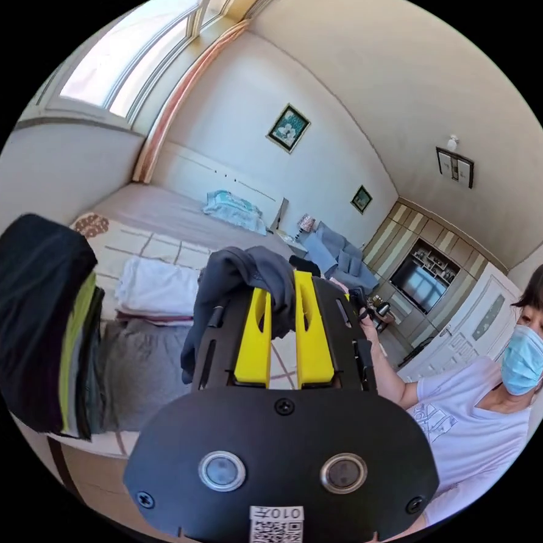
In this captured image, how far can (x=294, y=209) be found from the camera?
9.192ft

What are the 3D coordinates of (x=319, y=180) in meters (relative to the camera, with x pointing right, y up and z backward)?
(0.817, 1.576, -2.640)

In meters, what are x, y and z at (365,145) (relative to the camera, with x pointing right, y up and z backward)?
(1.788, 2.445, -2.479)

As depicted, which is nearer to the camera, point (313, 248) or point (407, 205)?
point (313, 248)

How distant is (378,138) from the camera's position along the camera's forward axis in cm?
219.4

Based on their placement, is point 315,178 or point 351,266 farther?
point 351,266

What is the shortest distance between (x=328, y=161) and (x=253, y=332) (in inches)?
126.05

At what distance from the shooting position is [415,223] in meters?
3.30

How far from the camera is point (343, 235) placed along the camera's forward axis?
3.67m

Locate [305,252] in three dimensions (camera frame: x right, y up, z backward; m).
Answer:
(0.578, 0.329, -2.913)

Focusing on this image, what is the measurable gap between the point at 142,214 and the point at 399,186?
16.361ft

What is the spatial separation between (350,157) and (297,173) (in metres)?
1.16

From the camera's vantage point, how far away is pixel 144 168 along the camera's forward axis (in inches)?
51.29

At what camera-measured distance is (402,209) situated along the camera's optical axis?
141.80 inches

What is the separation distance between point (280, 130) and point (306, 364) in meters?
2.75

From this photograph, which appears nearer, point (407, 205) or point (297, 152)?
point (297, 152)

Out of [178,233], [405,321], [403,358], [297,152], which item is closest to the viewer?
[178,233]

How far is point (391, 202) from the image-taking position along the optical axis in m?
3.70

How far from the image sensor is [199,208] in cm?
179.5

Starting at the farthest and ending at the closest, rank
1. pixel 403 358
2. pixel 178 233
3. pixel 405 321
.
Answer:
1. pixel 405 321
2. pixel 403 358
3. pixel 178 233

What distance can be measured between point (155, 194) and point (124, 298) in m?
1.59

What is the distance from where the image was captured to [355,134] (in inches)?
89.62

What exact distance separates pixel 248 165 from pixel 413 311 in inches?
177.50
